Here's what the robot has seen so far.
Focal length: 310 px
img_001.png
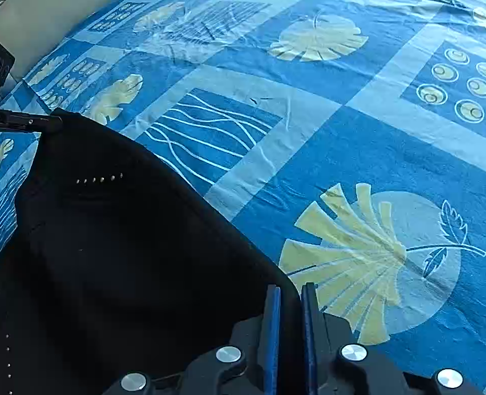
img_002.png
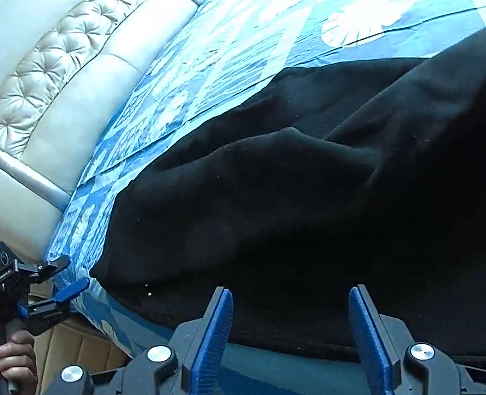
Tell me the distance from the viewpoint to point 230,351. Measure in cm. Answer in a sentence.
Point 230,351 appears at a camera distance of 18.5 cm.
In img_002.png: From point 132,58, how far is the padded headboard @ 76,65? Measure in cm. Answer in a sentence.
Between point 132,58 and the padded headboard @ 76,65, the distance is 24.8 cm.
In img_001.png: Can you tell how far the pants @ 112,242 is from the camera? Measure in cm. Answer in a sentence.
Judging by eye, the pants @ 112,242 are 23.7 cm from the camera.
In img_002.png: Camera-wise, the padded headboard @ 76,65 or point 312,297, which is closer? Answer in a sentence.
Between the padded headboard @ 76,65 and point 312,297, the one closer to the camera is point 312,297.
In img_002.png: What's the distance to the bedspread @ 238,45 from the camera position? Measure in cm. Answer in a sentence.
The z-distance from the camera to the bedspread @ 238,45 is 53.4 cm.
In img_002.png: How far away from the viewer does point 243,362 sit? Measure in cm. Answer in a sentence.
From the lens, point 243,362 is about 17.5 cm away.
